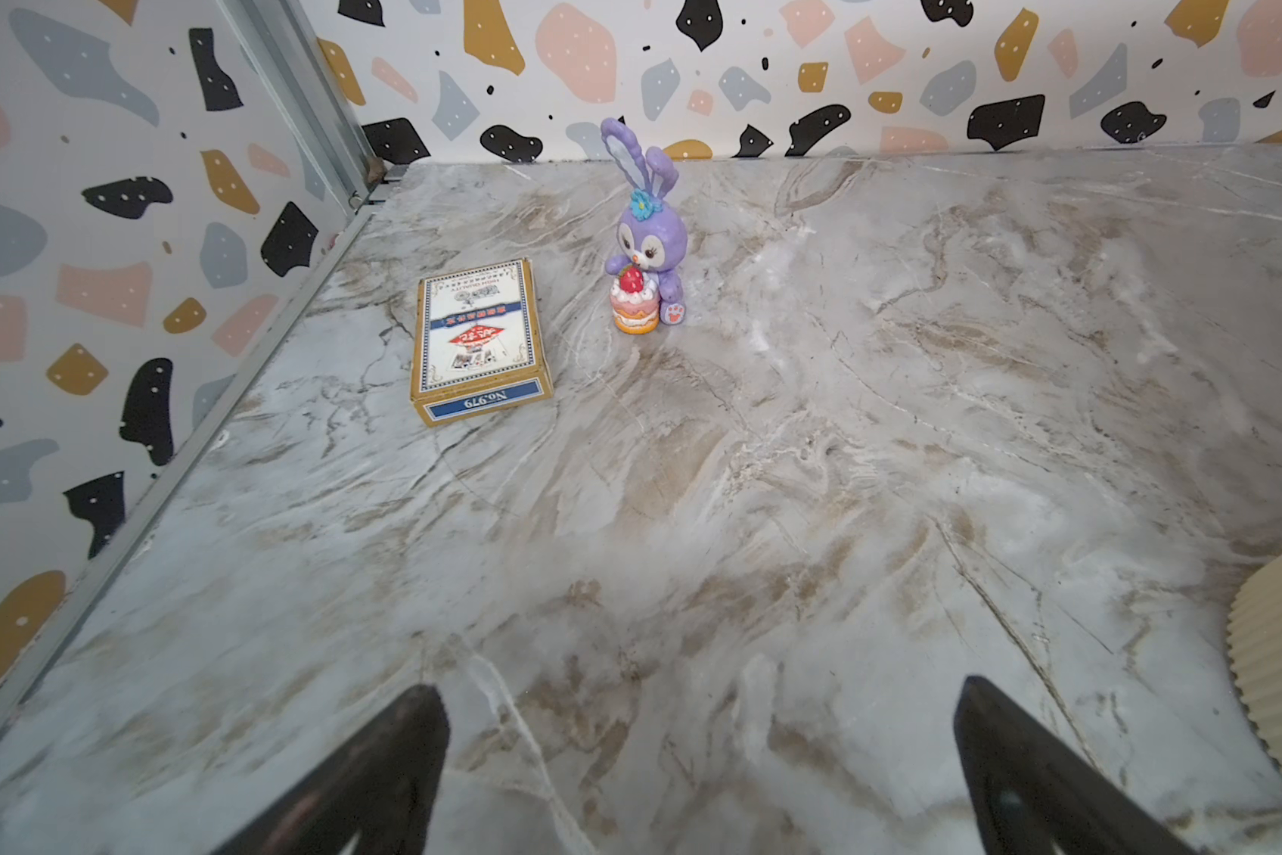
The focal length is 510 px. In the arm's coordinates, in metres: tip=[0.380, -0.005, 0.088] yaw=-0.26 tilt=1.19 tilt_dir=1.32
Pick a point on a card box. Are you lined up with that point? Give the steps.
Card box: pixel (479, 338)
Spot straight below the gripper: (711, 781)
Gap right in the picture ≈ -0.110 m
Gap up in the picture ≈ 0.167 m
Picture right, in the arm's axes = (cos(yaw), sin(yaw)) = (cos(-0.26), sin(-0.26)) = (0.966, -0.257)
Picture up, in the arm's axes = (-sin(yaw), cos(yaw)) = (0.257, 0.966)
Move = gap right · picture right + gap up · picture up = -0.110 · (0.966, -0.257) + 0.167 · (0.257, 0.966) = (-0.063, 0.190) m
Goal = tip + move = (0.380, -0.005) + (-0.063, 0.190) = (0.317, 0.185) m
Distance to move = √((-0.063)² + 0.190²) = 0.200 m
Lined up (within 0.02 m)? 0.200 ≥ 0.02, so no
